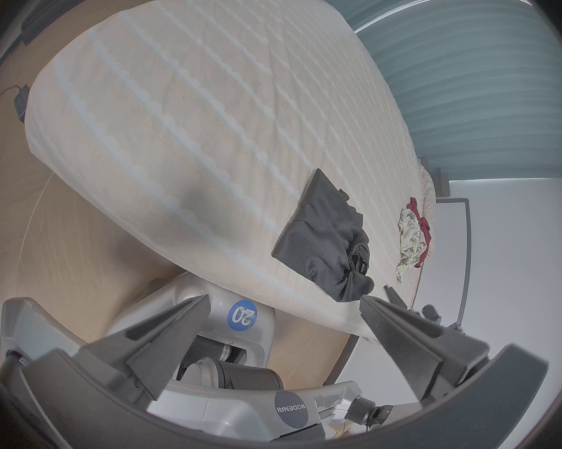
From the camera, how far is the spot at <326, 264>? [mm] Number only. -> 344
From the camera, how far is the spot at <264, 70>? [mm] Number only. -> 252
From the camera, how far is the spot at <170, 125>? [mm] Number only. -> 175
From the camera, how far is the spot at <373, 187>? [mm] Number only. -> 515
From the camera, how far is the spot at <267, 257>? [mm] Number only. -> 275
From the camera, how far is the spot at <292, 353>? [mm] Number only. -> 1167
